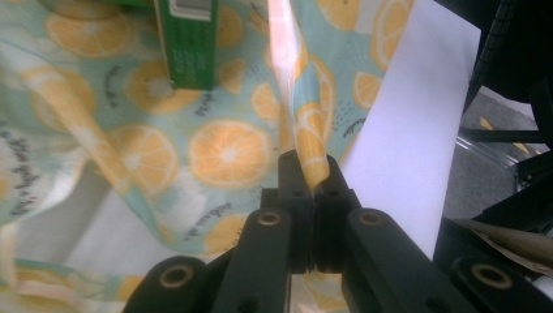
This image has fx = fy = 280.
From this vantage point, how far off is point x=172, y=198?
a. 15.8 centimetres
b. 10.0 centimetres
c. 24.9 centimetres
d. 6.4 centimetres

a.

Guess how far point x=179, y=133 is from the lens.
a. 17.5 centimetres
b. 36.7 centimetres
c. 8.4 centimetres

a.

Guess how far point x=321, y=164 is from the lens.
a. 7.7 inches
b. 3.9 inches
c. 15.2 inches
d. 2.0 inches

b.

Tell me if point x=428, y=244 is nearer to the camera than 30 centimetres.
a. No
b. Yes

b.

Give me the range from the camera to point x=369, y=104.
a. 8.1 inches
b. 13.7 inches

a.

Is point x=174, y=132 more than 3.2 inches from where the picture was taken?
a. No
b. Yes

b.

